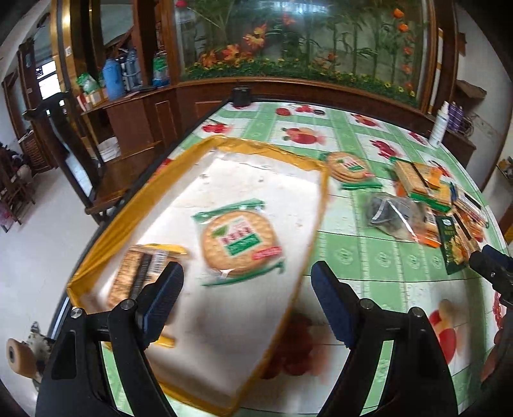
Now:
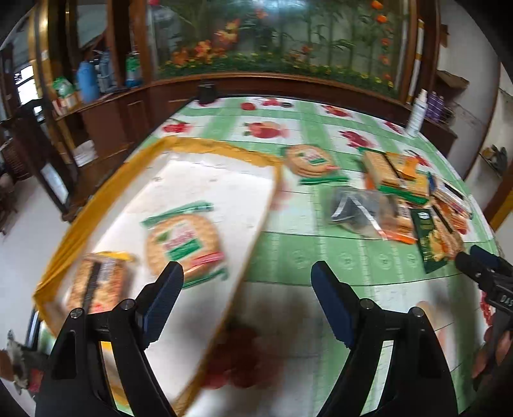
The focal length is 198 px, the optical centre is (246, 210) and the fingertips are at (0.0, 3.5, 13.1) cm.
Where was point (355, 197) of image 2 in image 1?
[391, 203]
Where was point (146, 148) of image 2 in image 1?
[192, 146]
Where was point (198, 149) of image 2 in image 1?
[245, 150]
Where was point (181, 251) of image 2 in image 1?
[240, 246]
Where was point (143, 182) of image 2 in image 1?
[190, 179]
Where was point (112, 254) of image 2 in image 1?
[162, 246]
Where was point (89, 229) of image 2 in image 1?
[135, 221]
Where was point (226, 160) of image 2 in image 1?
[272, 162]
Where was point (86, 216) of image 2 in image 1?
[132, 208]
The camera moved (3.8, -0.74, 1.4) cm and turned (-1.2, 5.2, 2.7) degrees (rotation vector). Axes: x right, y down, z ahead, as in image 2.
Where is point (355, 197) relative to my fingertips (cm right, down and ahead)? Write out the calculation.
Match in image 1: (391, 203)
Lens distortion: too large to triangulate
Estimated depth ≈ 18.7 cm
Right of the camera ≈ 11.5 cm
Down from the camera ≈ -1.3 cm
Offset = (right, down, depth) - fingertips = (11.5, -1.3, 18.7) - (0.0, 3.5, 13.1) = (11.5, -4.8, 5.6) cm
Between the fingers? no
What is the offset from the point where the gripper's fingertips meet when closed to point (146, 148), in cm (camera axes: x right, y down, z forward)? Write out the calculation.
Match in image 1: (192, 146)
Lens distortion: too large to triangulate
Estimated depth ≈ 24.2 cm
Right of the camera ≈ -14.0 cm
Down from the camera ≈ -8.6 cm
Offset = (right, down, depth) - fingertips = (-14.0, -8.6, 24.2) - (0.0, 3.5, 13.1) = (-14.0, -12.1, 11.1) cm
Between the fingers? no
